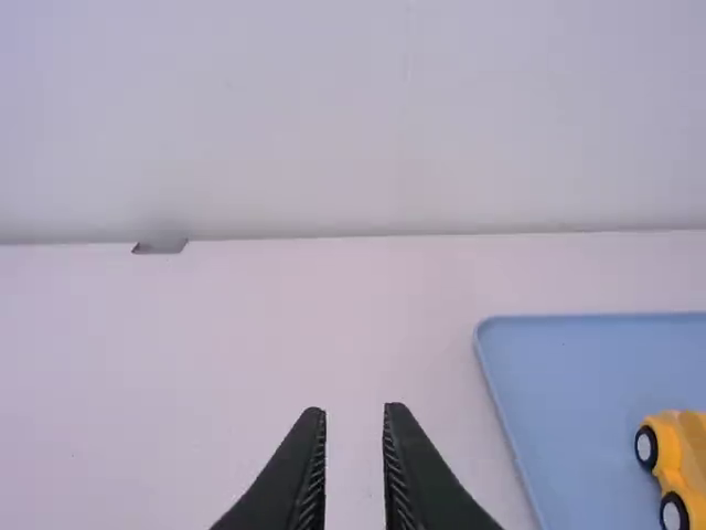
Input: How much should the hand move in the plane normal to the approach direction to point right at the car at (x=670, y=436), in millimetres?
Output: 204 right and 146 down
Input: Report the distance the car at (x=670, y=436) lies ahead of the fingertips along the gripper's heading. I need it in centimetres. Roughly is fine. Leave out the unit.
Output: 13
